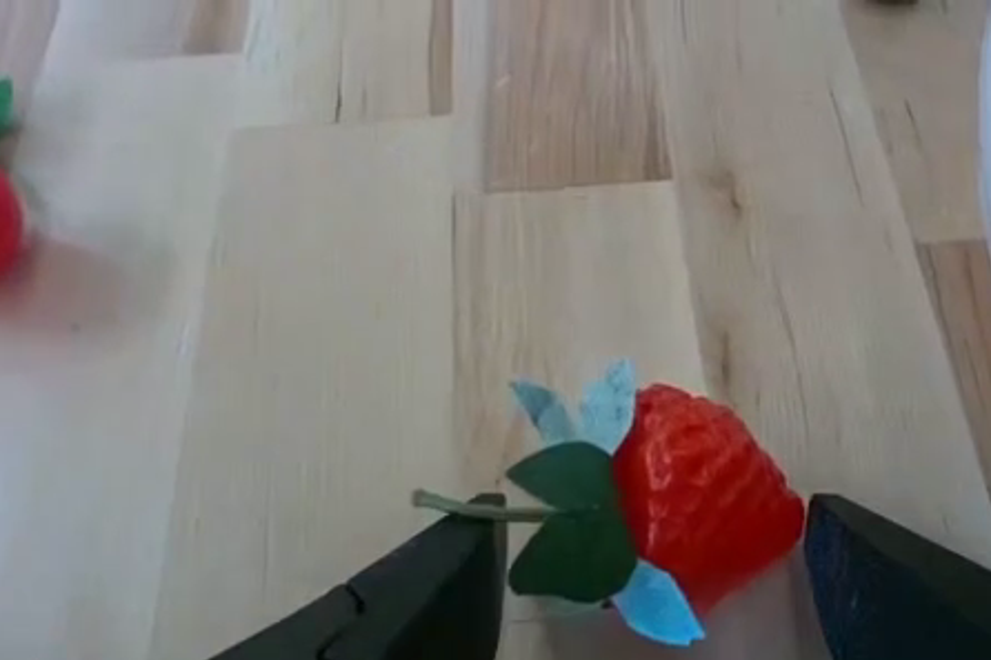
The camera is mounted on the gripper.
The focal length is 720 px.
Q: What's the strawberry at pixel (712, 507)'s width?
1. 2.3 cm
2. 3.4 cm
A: 1
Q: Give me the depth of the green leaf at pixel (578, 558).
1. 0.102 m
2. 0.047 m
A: 1
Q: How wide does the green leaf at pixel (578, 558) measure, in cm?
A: 1.2 cm
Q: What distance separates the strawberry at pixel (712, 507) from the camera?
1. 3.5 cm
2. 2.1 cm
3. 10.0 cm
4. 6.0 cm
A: 3
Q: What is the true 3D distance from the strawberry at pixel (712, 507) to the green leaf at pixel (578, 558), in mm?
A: 20 mm
